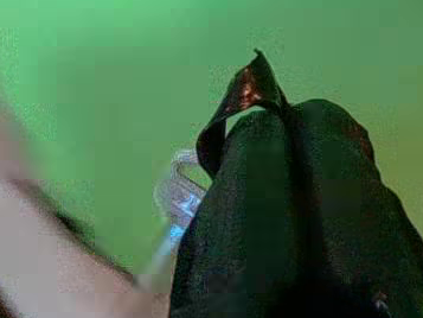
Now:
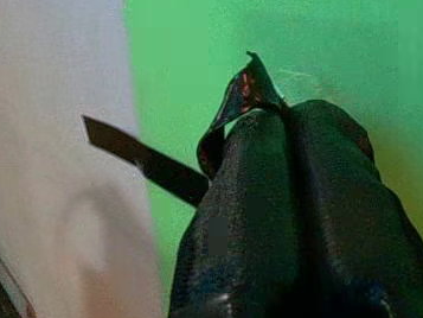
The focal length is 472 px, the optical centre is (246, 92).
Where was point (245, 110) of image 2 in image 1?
on the gripper
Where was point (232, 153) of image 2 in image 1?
on the gripper
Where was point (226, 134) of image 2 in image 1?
on the gripper
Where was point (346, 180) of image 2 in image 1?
on the gripper
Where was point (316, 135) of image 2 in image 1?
on the gripper
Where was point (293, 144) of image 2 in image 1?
on the gripper
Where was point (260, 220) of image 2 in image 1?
on the gripper
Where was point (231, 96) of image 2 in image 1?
on the gripper
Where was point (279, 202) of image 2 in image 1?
on the gripper
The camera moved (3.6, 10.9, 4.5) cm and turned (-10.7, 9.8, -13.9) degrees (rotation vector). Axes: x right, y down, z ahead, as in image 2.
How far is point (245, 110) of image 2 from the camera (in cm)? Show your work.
In image 1: it moves with the camera, so can't triangulate
Depth by eye ≈ 9.2 cm
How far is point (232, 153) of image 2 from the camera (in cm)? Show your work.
In image 1: it moves with the camera, so can't triangulate
Depth by eye ≈ 7.6 cm
